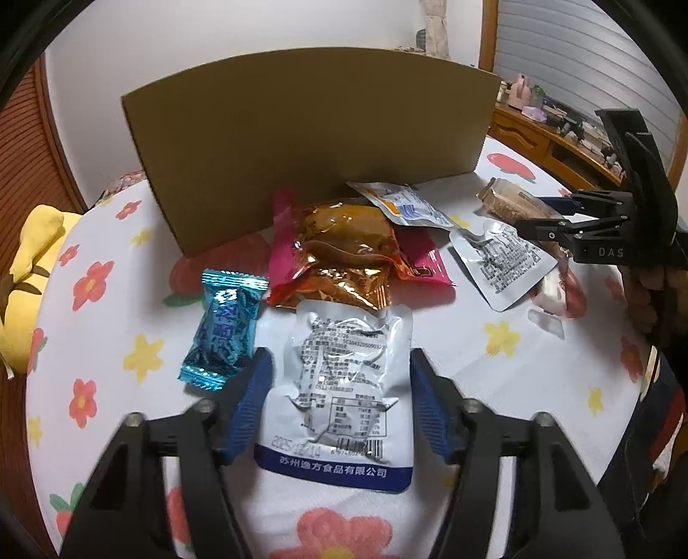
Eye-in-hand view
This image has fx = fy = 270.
Is pixel (258, 403) located more distant from the camera compared to pixel (132, 164)? (Y/N)
=> N
how far pixel (132, 164) from pixel (354, 259)
In inches, please. Just the number.
=> 84.5
Find which of pixel (219, 185) and pixel (221, 113) lies farther from the camera.
=> pixel (219, 185)
Does pixel (354, 259) fall at a range of less than 3 inches from the camera? (Y/N)
=> N
Quick one: depth of pixel (486, 397)? In inches, please. Just the number.
=> 4.3
Give me the depth of pixel (398, 201). In inches, please. Just the number.
=> 6.6
